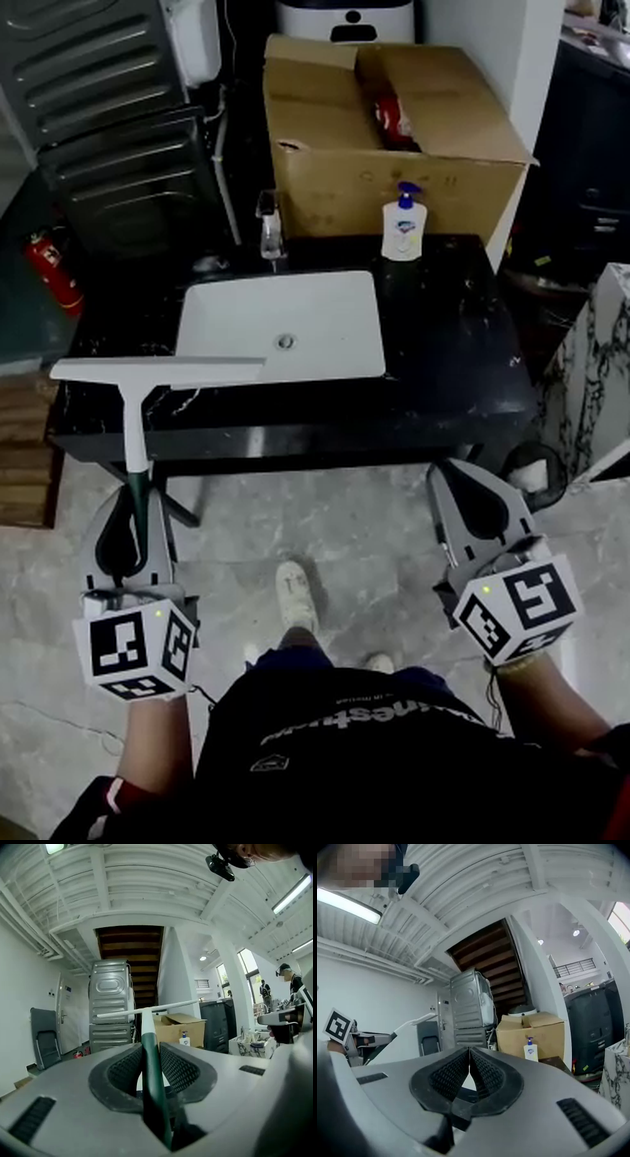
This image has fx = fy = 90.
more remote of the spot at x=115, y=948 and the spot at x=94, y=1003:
spot at x=115, y=948
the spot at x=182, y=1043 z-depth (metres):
0.7
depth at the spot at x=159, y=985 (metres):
2.7
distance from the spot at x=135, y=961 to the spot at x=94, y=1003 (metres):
1.3
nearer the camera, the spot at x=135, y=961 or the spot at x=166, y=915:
spot at x=166, y=915
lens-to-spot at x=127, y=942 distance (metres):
1.6
